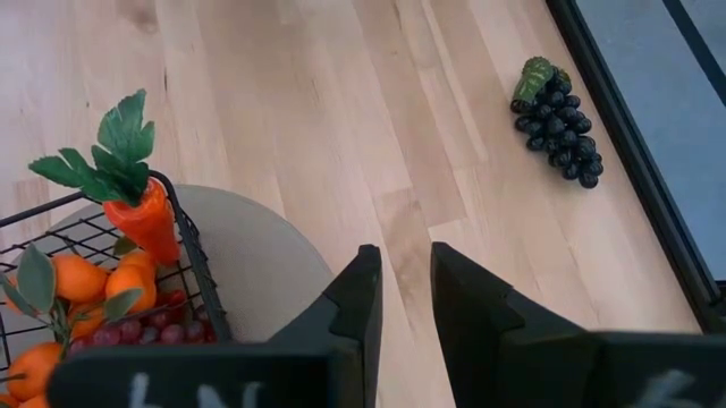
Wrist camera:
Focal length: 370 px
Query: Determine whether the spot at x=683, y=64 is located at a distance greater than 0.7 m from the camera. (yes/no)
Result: Yes.
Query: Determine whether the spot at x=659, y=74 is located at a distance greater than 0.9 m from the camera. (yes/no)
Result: Yes.
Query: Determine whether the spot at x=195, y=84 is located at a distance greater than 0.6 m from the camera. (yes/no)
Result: No.
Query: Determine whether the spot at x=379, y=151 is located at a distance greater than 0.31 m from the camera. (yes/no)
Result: Yes.
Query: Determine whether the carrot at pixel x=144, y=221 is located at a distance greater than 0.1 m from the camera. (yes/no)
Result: Yes.
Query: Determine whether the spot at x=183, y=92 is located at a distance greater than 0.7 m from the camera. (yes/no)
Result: No.
